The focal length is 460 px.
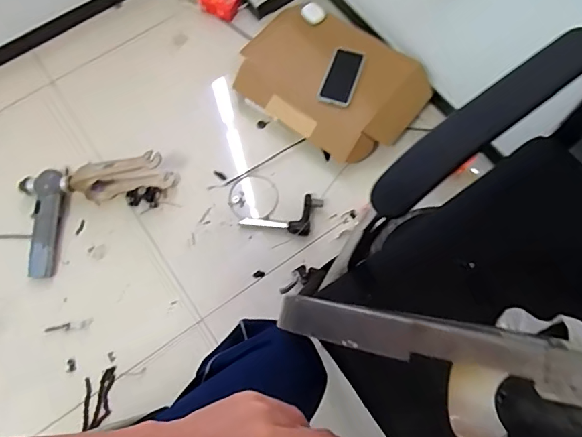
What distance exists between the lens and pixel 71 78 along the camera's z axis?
1.286m

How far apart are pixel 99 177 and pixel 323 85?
56.7 centimetres

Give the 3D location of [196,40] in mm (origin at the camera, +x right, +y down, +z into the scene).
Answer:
(-267, -503, 1307)

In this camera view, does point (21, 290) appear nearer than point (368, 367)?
No

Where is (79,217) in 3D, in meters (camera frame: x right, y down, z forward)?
(-0.508, -0.002, 1.108)

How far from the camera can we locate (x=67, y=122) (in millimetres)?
1325

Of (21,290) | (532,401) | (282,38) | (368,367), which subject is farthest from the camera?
(282,38)

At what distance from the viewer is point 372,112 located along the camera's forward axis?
108.2 centimetres

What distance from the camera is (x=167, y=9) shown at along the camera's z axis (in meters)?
1.337

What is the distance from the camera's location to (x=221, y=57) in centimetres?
137.0

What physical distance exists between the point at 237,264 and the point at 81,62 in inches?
28.97

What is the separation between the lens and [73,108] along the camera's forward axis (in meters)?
1.322

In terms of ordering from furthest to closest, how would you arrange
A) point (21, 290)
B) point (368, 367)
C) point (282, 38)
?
point (282, 38)
point (21, 290)
point (368, 367)

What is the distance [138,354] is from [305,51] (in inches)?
32.39

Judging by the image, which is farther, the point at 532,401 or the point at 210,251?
the point at 210,251

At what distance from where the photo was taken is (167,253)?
109.6cm

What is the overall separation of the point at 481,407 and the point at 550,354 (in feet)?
0.659

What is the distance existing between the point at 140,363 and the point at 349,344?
2.582 ft

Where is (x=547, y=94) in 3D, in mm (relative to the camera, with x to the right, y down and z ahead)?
(247, -120, 448)

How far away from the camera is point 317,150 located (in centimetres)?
114.0

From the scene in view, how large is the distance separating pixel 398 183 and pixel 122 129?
1.145m

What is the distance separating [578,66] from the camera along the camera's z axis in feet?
1.496
